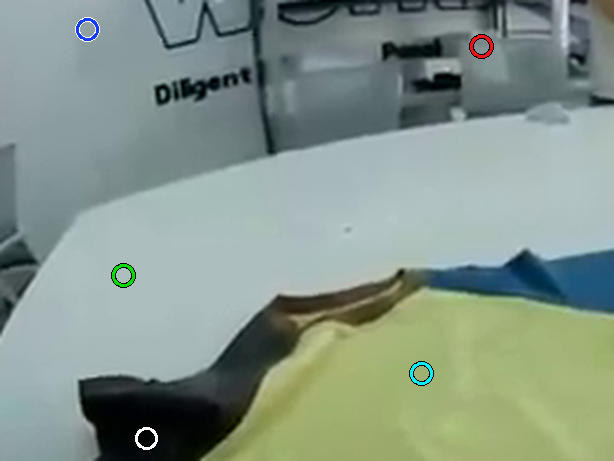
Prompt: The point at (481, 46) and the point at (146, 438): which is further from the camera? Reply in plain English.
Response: For the point at (481, 46) versus the point at (146, 438), the deeper object is the point at (481, 46).

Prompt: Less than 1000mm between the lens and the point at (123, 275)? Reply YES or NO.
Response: YES

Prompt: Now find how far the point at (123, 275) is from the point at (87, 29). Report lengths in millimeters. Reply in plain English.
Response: The 3D distance between the point at (87, 29) and the point at (123, 275) comes to 2271mm.

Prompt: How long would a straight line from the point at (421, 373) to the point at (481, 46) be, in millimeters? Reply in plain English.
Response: The real-world distance between the point at (421, 373) and the point at (481, 46) is approximately 2314mm.

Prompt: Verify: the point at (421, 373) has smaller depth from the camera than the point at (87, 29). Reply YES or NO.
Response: YES

